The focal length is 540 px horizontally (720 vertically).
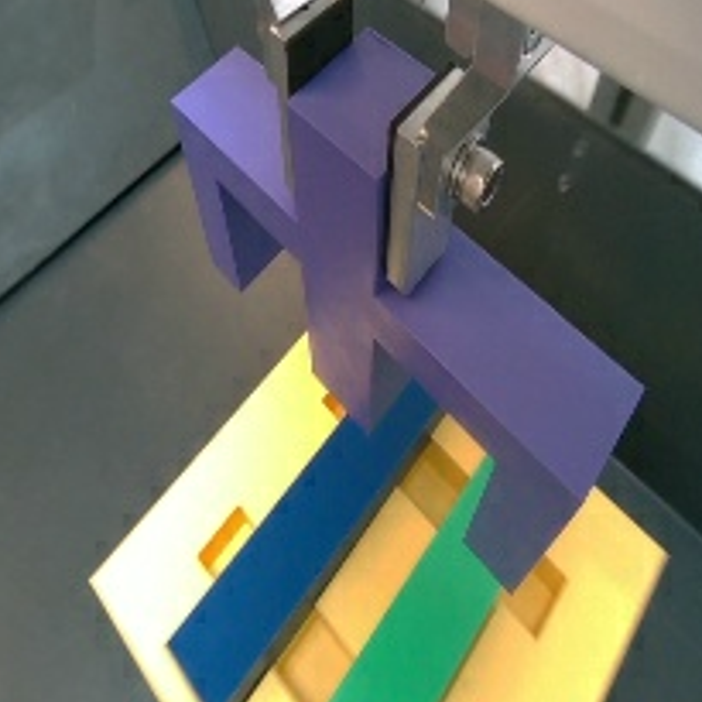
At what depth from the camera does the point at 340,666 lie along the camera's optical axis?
305mm

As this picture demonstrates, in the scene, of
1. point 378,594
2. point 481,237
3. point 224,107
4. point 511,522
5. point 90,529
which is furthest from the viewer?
point 481,237

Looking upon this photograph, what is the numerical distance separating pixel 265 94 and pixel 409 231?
84mm

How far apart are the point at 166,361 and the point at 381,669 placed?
0.817ft

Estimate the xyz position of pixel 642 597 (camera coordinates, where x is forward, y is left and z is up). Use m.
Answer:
(0.301, -0.160, -0.101)

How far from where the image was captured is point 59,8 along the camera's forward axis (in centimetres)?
44.7

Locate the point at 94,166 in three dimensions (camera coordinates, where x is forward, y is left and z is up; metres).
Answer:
(0.466, 0.231, 0.125)

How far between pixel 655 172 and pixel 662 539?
0.621 ft

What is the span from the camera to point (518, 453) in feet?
0.453

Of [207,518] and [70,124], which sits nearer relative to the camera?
[207,518]

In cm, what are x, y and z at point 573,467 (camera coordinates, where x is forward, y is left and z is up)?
(13.2, -5.4, -2.1)

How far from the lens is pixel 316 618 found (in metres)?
0.313

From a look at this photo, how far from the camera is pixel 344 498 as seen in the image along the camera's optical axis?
291mm

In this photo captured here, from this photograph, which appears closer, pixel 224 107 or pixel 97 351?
pixel 224 107

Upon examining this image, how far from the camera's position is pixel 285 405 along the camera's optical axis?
1.126 ft

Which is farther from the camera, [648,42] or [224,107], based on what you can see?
[224,107]

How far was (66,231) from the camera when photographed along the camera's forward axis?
45.6 centimetres

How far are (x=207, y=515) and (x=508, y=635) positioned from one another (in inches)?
6.88

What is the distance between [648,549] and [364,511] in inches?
6.50

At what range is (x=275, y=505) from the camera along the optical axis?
11.38 inches

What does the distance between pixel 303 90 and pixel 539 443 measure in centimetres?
9.0

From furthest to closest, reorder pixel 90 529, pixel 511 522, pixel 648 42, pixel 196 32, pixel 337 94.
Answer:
pixel 196 32 → pixel 90 529 → pixel 511 522 → pixel 337 94 → pixel 648 42

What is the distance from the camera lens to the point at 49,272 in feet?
1.470
